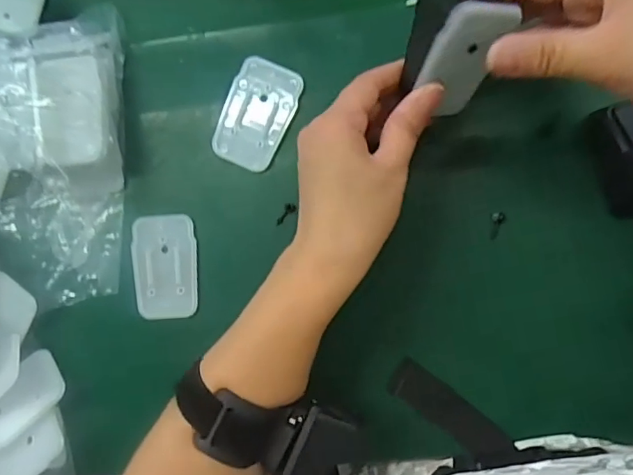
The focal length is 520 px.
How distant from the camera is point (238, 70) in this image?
1.145ft

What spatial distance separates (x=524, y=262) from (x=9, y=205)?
0.36 metres

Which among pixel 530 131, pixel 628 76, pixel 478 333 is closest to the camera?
pixel 628 76

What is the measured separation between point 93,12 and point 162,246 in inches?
6.44

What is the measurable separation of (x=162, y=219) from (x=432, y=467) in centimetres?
24.6

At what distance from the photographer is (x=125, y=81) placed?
0.36 meters

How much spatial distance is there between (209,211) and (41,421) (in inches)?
7.07

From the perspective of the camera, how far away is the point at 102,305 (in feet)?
1.19

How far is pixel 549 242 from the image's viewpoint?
0.34 meters

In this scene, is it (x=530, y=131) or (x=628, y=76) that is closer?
(x=628, y=76)

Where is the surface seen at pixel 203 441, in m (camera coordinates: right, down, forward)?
(-0.059, 0.106, 0.268)

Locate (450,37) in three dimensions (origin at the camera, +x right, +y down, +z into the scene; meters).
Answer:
(0.065, -0.096, 0.250)

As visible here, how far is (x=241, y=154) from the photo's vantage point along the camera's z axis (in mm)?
349

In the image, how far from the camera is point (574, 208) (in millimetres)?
335

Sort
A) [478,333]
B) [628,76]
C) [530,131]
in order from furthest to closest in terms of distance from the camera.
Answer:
[478,333] > [530,131] > [628,76]

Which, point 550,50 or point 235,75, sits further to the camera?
point 235,75

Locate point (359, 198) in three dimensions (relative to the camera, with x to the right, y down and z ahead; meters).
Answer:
(0.022, -0.020, 0.262)

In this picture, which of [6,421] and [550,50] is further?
[6,421]

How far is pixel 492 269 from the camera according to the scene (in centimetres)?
35.7

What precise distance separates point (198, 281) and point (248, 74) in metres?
0.14

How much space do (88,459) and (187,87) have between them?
0.868 feet

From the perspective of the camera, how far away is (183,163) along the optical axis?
0.36 metres

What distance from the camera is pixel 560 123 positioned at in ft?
1.06
